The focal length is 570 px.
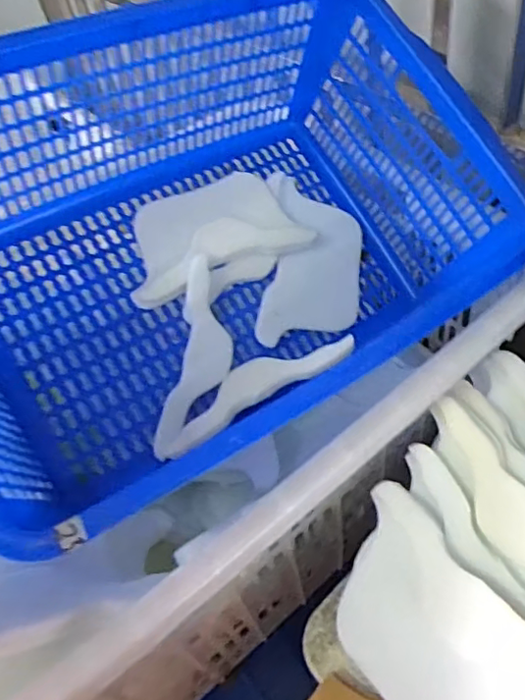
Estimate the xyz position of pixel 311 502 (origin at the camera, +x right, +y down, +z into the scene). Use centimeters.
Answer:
(4.1, 12.0, 47.5)

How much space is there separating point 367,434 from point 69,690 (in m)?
0.273

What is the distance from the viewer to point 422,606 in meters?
0.474

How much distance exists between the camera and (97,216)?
727 millimetres

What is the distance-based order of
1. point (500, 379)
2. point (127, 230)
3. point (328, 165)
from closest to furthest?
point (500, 379)
point (127, 230)
point (328, 165)

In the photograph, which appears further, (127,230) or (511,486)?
(127,230)

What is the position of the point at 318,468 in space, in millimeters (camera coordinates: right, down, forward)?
(47, 95, 480)

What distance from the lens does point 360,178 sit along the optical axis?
0.771 m

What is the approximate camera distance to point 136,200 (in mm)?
745

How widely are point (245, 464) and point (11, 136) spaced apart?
426 millimetres

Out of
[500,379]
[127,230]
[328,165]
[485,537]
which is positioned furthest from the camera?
[328,165]

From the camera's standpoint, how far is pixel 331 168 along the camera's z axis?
2.609 feet

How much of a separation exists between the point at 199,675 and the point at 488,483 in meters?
0.397

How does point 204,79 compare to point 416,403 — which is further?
point 204,79

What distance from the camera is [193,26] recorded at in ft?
1.911

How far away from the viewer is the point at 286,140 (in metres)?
0.808

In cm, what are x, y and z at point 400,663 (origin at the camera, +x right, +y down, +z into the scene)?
(10.9, 24.1, 46.7)

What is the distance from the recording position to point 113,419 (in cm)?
66.2

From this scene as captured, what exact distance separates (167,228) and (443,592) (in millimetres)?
502

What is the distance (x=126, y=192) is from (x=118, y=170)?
0.103 ft

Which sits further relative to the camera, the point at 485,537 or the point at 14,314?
the point at 14,314

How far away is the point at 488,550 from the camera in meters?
0.480

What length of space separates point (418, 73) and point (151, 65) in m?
0.293
